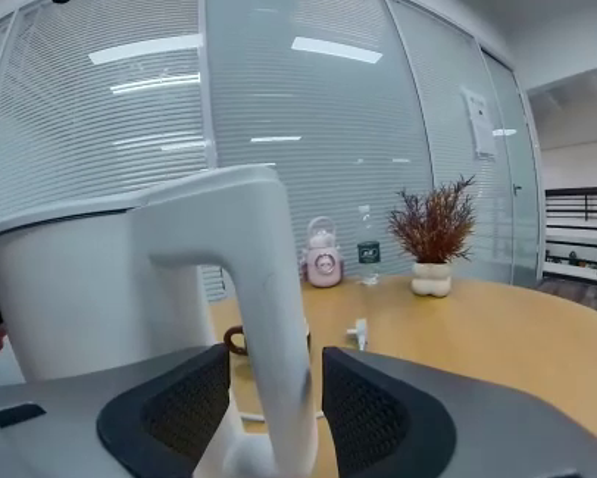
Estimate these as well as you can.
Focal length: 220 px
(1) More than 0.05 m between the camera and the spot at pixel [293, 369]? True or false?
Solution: True
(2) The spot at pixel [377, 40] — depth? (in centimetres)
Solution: Somewhere near 95 cm.
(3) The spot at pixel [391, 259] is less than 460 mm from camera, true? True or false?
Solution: False
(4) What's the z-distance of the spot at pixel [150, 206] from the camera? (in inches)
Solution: 3 in from the camera.
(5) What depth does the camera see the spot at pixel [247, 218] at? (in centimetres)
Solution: 7 cm, roughly.
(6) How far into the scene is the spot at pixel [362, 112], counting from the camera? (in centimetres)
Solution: Roughly 93 cm from the viewpoint.
